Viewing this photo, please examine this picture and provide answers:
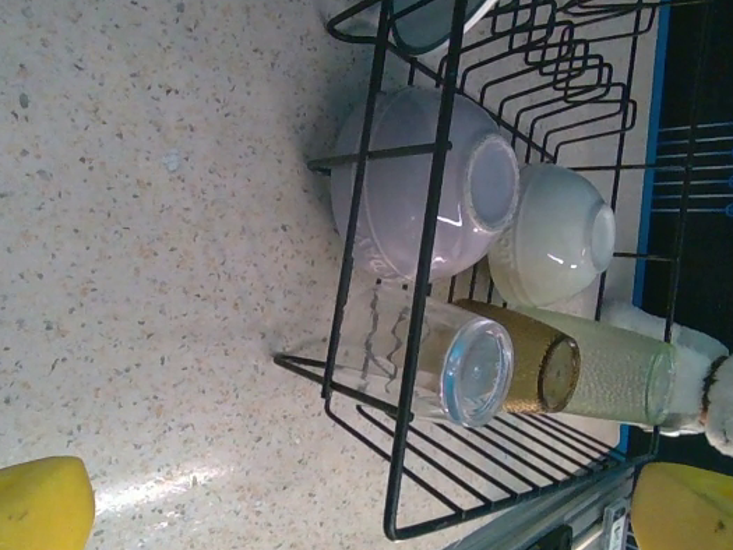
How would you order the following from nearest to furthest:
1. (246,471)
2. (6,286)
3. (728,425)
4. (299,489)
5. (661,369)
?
(6,286) < (246,471) < (299,489) < (661,369) < (728,425)

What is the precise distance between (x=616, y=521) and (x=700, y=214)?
421 mm

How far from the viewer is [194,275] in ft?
0.876

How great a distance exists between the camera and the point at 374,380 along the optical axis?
10.93 inches

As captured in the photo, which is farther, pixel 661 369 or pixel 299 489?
pixel 661 369

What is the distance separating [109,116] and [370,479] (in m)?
0.277

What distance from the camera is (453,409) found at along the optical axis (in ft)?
0.832

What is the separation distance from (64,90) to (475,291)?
0.316 metres

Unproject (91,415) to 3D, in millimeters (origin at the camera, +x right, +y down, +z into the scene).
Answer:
(-122, 62, 235)

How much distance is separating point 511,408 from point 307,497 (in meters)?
0.136

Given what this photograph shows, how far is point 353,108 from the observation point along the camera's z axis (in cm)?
33.6

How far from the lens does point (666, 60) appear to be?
758 millimetres

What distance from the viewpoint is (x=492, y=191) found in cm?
28.9

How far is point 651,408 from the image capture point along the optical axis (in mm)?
355

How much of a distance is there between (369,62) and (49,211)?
0.687 ft

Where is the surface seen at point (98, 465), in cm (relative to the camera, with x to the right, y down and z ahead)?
(-12.1, 8.6, 23.9)

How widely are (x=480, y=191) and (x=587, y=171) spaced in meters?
0.359

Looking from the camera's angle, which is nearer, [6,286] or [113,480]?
[6,286]

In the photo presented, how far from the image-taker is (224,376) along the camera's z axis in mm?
283

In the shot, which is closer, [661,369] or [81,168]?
[81,168]

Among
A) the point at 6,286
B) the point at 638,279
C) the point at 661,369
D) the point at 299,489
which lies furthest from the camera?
the point at 638,279

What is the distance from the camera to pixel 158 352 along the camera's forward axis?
256 mm

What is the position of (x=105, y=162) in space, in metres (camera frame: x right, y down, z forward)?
(-0.113, -0.049, 0.233)
